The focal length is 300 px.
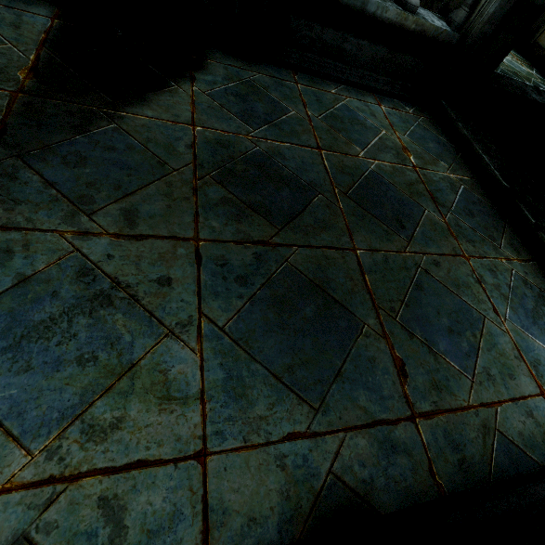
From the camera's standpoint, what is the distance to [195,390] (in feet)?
5.45

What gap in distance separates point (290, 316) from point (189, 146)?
5.91ft

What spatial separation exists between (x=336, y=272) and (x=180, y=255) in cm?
123

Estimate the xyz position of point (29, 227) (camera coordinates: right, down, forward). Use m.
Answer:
(-1.51, -0.28, 1.86)

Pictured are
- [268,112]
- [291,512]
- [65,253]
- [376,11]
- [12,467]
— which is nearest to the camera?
[12,467]

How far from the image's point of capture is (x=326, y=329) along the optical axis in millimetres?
2122

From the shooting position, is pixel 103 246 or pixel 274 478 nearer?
pixel 274 478

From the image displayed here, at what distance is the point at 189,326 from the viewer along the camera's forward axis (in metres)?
1.84

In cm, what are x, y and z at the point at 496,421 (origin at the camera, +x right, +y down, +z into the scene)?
(163, 108, 215)

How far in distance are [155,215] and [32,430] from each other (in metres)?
1.43

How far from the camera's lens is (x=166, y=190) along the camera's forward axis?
92.5 inches

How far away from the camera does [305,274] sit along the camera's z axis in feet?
7.64

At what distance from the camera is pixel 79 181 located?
2.15 metres

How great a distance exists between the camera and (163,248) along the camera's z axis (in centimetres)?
207

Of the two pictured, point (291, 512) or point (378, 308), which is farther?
point (378, 308)

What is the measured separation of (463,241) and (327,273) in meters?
1.88

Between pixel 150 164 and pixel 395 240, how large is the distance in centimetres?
232

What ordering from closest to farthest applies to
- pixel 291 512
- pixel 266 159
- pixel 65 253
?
pixel 291 512 < pixel 65 253 < pixel 266 159

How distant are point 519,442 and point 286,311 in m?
1.92

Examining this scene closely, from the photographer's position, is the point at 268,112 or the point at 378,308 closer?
the point at 378,308

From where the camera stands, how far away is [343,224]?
9.11 ft

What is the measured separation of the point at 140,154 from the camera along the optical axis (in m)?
2.47

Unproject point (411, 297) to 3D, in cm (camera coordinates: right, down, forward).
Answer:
(120, 21, 254)
